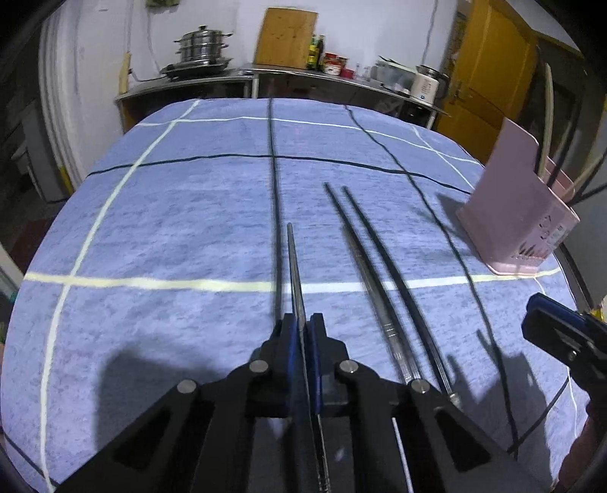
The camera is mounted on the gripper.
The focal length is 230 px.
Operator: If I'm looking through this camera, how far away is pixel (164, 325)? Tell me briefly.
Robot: Looks like 0.112 m.
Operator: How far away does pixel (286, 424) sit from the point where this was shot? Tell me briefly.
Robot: 0.092 m from the camera.
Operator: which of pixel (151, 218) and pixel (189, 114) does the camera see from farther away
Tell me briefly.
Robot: Pixel (189, 114), I'd say.
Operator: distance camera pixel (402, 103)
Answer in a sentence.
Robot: The depth is 1.155 m.
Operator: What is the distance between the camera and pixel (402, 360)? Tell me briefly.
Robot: About 0.119 m.
